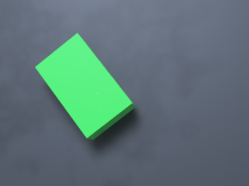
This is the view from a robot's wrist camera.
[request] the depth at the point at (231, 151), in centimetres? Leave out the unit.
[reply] 20.6
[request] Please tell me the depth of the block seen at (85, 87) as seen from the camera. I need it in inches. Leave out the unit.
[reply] 8.1
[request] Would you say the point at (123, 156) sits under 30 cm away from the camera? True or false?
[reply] true
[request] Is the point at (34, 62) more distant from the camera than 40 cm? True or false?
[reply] false
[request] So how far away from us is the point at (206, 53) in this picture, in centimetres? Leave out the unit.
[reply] 21.5
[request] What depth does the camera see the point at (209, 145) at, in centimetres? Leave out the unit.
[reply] 20.8
